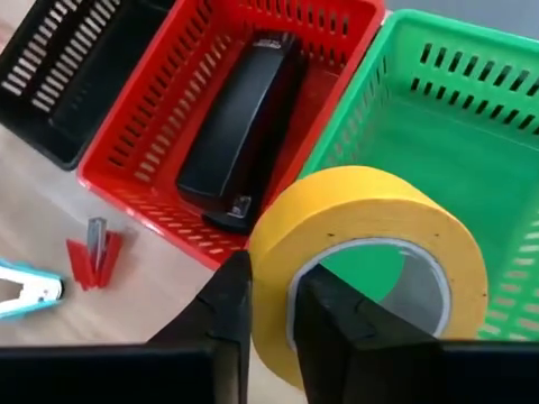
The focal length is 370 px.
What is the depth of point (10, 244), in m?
0.28
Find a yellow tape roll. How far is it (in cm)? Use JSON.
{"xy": [365, 242], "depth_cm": 8.6}
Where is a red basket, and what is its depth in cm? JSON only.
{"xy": [168, 131], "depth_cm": 24.2}
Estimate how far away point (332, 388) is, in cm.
6.8
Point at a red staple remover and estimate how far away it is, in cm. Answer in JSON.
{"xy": [97, 257], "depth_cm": 23.7}
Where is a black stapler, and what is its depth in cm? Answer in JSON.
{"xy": [237, 128], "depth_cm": 18.5}
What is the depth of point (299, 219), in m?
0.08
